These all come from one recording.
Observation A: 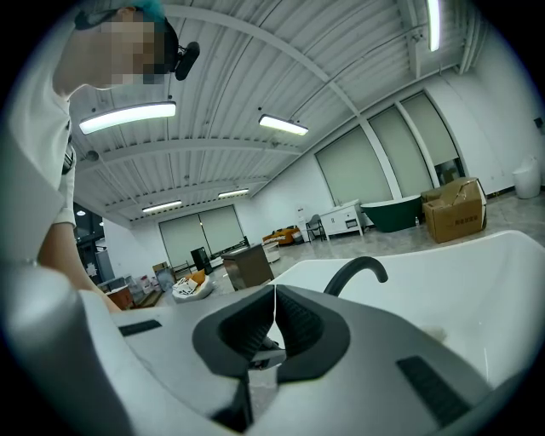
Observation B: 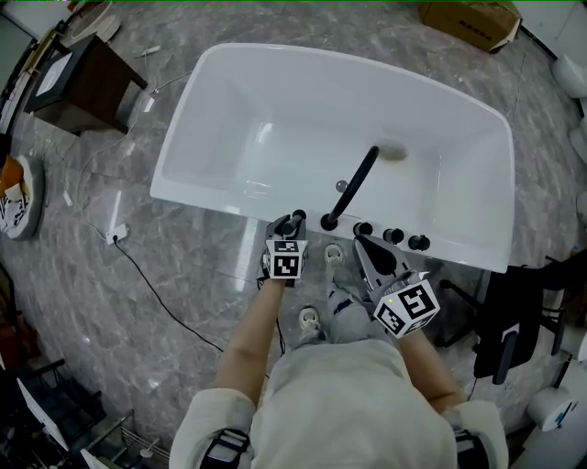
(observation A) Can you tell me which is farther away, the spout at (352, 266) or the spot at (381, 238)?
The spot at (381, 238)
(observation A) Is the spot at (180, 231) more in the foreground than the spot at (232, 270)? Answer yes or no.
No
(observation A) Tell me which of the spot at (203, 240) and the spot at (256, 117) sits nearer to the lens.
The spot at (256, 117)
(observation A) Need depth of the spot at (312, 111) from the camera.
7.2 feet
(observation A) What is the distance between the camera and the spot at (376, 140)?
7.4 feet
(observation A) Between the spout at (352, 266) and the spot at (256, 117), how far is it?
8.8 feet
